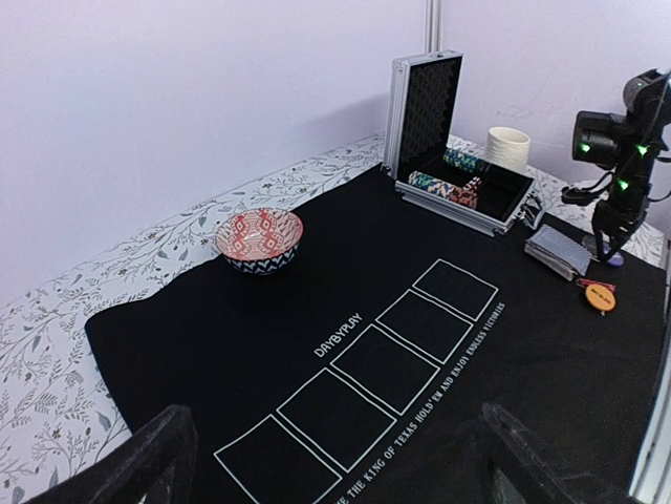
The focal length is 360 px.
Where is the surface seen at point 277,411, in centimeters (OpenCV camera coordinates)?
(-5.4, 15.9, 32.3)

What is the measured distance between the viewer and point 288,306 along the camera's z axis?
17.05 inches

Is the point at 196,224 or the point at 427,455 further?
the point at 196,224

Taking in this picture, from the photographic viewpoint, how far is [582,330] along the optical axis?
37.1cm

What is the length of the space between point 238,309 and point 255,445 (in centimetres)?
17.9

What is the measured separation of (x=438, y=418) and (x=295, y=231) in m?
0.291

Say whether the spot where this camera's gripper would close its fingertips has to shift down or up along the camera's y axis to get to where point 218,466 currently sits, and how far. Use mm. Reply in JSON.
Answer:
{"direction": "down", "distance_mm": 146}

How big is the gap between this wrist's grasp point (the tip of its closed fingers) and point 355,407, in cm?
25.5

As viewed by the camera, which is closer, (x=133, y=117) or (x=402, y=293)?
(x=402, y=293)

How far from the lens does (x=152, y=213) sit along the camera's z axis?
0.576 metres

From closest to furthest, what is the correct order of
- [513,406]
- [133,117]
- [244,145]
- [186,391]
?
[513,406], [186,391], [133,117], [244,145]

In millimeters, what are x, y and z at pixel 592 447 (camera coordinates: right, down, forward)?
(263, 202, 256)

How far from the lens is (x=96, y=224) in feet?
1.670

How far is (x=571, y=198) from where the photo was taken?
477mm

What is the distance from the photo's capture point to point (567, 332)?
372mm

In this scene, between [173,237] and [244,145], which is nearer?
[173,237]

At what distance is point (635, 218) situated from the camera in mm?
375

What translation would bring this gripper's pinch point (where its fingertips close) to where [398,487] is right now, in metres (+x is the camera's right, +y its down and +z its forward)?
(0.057, 0.156, 0.165)

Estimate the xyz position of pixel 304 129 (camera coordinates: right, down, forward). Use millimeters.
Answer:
(-58, -245, 716)

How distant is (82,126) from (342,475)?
1.842 feet

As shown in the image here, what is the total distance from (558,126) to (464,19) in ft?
1.149

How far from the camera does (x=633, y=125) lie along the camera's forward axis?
1.086 ft

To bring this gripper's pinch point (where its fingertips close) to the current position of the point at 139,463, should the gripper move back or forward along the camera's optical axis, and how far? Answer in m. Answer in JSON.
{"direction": "back", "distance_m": 0.031}

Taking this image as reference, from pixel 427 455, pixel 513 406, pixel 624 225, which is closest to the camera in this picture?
pixel 427 455

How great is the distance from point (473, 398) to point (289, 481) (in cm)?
19.5

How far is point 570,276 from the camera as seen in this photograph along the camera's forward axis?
0.426 m

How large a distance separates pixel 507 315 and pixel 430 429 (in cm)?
18.5
